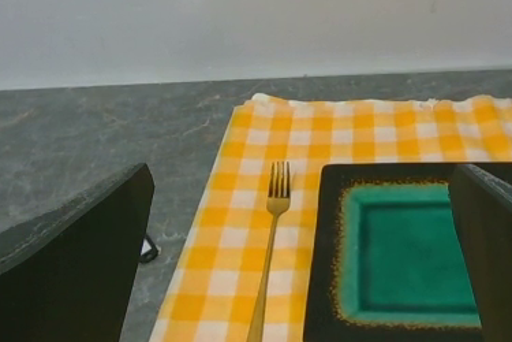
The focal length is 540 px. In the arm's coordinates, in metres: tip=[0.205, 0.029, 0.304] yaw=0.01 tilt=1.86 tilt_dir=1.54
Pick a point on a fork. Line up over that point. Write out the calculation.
Fork: pixel (279, 175)
Where the gripper would land: below the image
Gap right in the image: about -0.057 m
Gap up in the image: about 0.336 m
Image right, in the arm's axes = (cos(yaw), sin(yaw)) = (cos(0.01), sin(0.01)) = (1.000, 0.010)
Image up, in the arm's axes = (-sin(yaw), cos(yaw)) = (-0.010, 1.000)
Move = gap right * image right + gap up * image up = -0.057 * (1.000, 0.010) + 0.336 * (-0.010, 1.000) = (-0.060, 0.335) m
Target = tip + move = (0.205, 0.029) + (-0.060, 0.335) = (0.145, 0.364) m
Distance to move = sqrt((-0.060)^2 + 0.335^2) = 0.340 m
Lined up before the move (within 0.02 m)? 0.340 >= 0.02, so no
